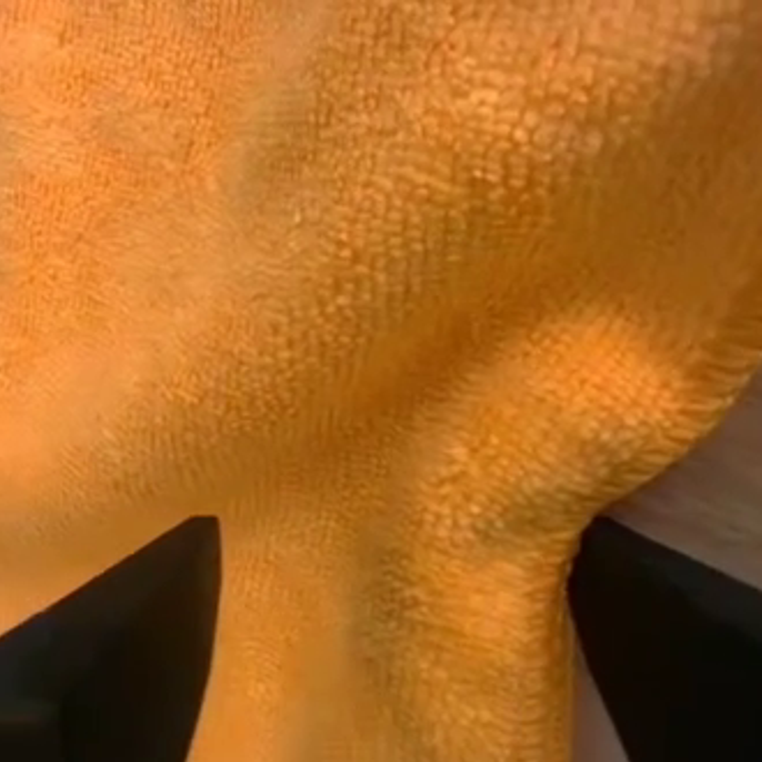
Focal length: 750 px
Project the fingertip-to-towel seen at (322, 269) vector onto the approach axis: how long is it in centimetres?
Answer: 1.7cm.
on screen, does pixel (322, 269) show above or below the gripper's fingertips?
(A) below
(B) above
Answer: B
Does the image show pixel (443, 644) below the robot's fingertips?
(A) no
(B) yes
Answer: B
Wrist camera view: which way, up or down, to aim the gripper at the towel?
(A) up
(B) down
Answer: A
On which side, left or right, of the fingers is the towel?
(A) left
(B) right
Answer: A
